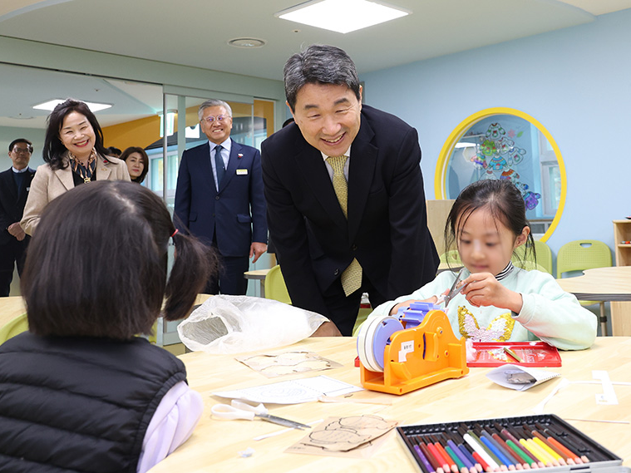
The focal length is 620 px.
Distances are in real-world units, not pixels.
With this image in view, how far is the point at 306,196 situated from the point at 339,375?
93 cm

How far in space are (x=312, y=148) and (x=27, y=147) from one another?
15.2 ft

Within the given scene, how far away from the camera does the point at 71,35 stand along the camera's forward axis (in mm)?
5408

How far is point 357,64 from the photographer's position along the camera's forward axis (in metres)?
6.78

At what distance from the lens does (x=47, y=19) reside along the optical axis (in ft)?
16.3

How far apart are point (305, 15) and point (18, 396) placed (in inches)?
184

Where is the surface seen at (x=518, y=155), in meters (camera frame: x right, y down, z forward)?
(1.97, -0.78, 5.98)

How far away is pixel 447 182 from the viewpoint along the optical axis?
6.56 m

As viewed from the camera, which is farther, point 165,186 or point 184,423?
point 165,186

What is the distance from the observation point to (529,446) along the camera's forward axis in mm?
740

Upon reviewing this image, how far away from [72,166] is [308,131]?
166cm

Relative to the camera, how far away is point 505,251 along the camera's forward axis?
1.68 meters

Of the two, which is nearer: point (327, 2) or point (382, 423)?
point (382, 423)

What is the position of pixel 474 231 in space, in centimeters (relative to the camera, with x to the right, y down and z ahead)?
(43, -1, 167)

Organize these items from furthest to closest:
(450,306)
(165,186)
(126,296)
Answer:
1. (165,186)
2. (450,306)
3. (126,296)

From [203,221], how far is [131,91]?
104 inches

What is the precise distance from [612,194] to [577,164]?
406mm

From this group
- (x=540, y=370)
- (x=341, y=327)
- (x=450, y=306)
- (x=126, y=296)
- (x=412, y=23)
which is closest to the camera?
(x=126, y=296)

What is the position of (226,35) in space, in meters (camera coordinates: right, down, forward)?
(-0.79, -1.79, 5.47)

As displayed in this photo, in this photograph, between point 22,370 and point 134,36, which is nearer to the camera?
point 22,370

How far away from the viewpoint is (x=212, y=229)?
439cm

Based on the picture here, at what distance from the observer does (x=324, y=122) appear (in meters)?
1.79

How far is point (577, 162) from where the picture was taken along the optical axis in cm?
551
